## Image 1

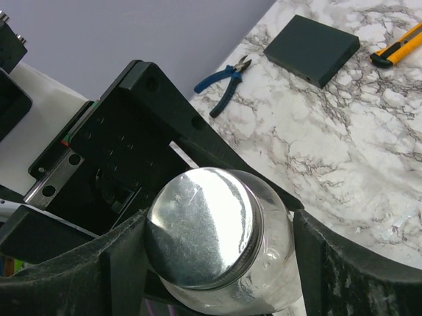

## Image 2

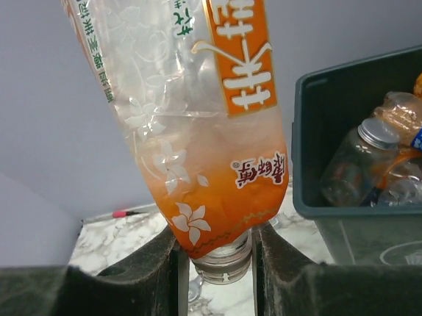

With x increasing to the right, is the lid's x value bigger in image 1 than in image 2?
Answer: No.
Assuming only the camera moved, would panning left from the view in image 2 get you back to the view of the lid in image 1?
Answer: No.
